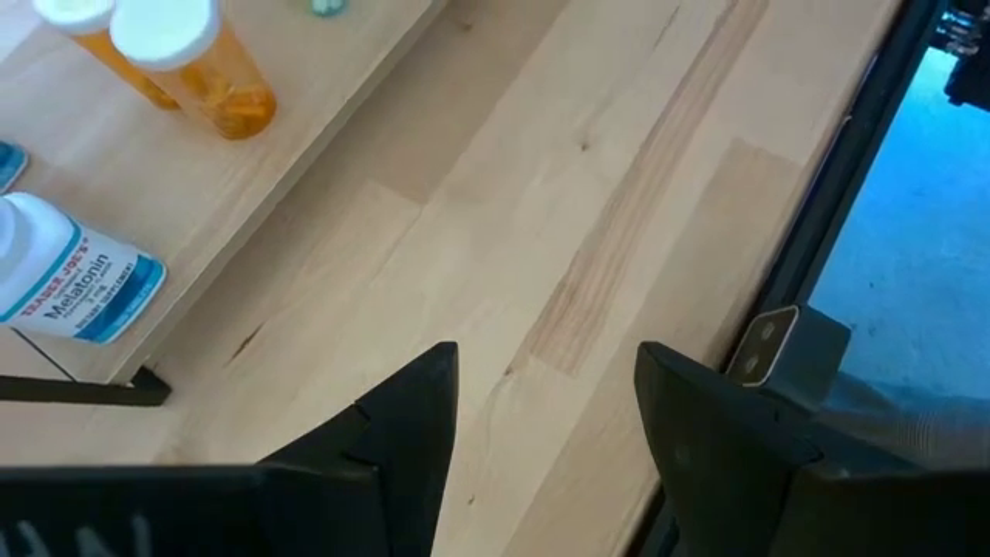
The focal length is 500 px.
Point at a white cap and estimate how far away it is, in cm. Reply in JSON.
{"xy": [163, 30], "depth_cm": 21.3}
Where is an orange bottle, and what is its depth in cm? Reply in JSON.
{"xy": [87, 25], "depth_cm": 21.9}
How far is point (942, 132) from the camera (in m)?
1.210
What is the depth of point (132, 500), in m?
0.036
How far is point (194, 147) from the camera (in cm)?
27.4
